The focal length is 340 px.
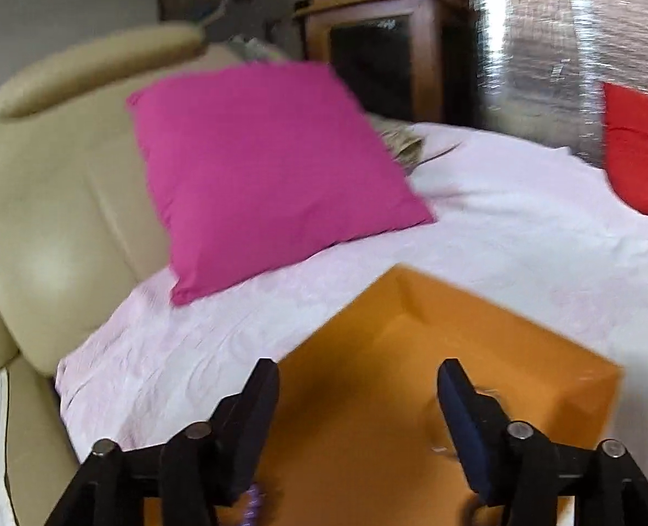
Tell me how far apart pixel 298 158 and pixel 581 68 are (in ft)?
2.88

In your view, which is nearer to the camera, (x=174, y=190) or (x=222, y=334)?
(x=222, y=334)

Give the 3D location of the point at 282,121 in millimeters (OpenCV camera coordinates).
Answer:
(-61, -200, 446)

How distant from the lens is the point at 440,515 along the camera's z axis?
15.6 cm

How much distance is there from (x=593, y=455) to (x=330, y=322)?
19.6cm

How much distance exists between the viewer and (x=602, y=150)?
69.3 cm

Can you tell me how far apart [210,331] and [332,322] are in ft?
0.58

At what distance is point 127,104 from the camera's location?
503 millimetres

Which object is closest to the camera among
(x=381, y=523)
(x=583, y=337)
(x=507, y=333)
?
(x=381, y=523)

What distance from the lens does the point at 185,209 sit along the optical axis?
0.39 meters

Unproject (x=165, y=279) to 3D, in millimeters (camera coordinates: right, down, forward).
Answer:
(-223, 22, 435)

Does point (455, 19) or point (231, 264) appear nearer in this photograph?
point (231, 264)

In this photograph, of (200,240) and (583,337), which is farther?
(200,240)

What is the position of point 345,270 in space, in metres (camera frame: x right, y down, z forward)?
(0.027, 0.009, 0.409)

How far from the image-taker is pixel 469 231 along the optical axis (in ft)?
1.50

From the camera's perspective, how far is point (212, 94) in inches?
17.07

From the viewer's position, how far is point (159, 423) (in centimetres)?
26.0

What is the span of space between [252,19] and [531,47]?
13.358 ft

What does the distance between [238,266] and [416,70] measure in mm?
724

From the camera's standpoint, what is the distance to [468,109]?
0.91 metres

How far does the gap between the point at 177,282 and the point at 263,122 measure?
0.801 ft

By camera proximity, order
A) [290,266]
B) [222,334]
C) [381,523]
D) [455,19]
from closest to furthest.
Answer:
[381,523], [222,334], [290,266], [455,19]

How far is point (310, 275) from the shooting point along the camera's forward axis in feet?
1.36
